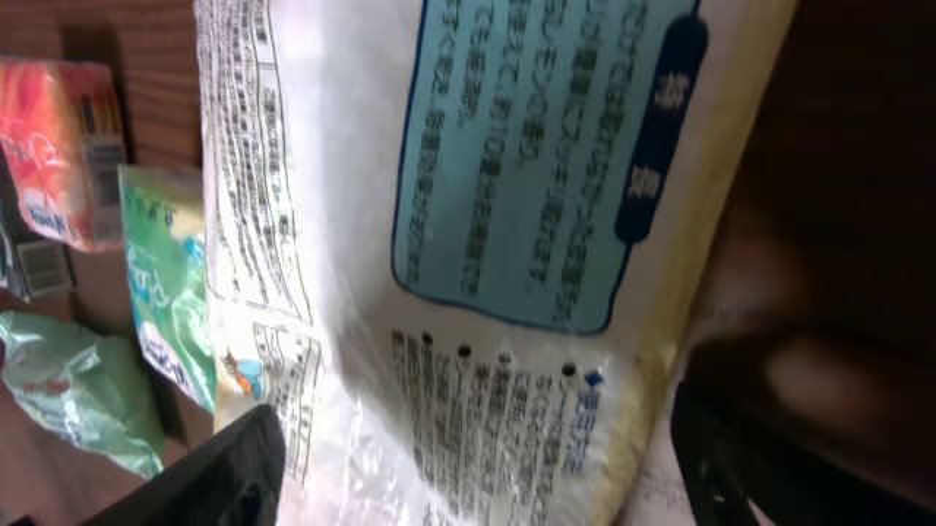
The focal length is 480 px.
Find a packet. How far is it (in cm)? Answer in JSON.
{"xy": [164, 219], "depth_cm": 13.8}
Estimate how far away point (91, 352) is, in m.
0.216
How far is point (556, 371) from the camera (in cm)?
6.9
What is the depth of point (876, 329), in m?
0.079
